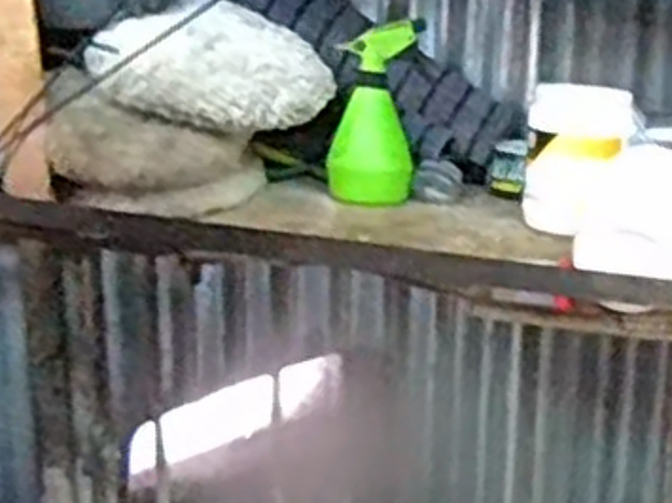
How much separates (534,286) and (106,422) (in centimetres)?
74.2

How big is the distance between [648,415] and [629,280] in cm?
52.4

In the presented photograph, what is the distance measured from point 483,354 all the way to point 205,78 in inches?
20.69

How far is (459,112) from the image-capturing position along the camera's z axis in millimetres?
1294

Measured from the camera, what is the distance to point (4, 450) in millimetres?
1622

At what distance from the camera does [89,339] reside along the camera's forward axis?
4.977 feet

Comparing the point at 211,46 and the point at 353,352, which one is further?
the point at 353,352

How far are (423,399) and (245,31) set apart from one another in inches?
20.68

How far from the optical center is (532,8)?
1.380 metres

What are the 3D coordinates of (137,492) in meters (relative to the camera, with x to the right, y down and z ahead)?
(-0.253, 0.316, 1.526)

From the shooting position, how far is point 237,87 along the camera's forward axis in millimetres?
1148

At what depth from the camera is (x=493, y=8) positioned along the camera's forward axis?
1.401m

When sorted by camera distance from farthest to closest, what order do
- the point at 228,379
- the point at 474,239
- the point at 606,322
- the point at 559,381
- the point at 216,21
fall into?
the point at 228,379, the point at 559,381, the point at 216,21, the point at 474,239, the point at 606,322

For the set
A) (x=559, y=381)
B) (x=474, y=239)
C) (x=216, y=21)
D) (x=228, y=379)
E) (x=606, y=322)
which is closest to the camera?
(x=606, y=322)

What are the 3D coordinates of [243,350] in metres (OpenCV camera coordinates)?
(-0.120, 0.137, 1.581)

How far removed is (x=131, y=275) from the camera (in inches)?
60.44

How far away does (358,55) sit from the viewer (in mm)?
1219

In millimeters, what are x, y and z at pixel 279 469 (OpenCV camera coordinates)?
(-70, 280, 1468)

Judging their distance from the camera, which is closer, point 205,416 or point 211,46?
point 211,46

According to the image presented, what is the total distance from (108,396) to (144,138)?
485mm

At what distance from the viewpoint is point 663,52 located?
1.346 m

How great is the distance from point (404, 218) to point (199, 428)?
0.527 metres
